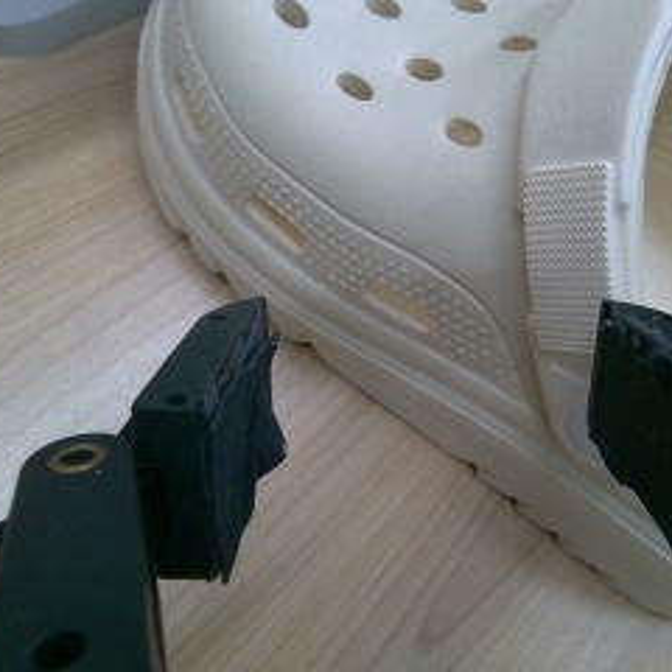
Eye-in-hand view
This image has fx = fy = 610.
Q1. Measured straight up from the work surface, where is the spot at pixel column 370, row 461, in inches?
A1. 0.0

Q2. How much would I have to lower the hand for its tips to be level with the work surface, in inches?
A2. 2.7

